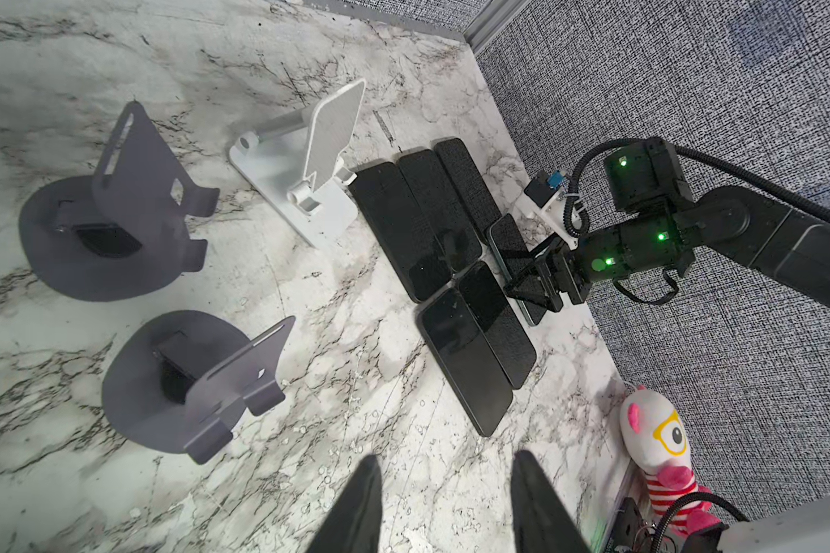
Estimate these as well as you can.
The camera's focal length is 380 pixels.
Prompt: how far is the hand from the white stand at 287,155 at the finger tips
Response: 32.0 cm

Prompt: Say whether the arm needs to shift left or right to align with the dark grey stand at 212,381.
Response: left

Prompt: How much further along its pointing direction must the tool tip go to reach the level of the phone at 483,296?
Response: 33.8 cm

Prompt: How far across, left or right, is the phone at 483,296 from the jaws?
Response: 5.4 cm to the right

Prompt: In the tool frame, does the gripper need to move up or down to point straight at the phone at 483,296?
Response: down

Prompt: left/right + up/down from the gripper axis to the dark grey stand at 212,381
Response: 10.6 cm to the left, then 3.9 cm down

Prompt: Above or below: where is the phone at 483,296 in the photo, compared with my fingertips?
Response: above

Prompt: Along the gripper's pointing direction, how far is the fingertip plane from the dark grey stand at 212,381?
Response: 7.3 cm

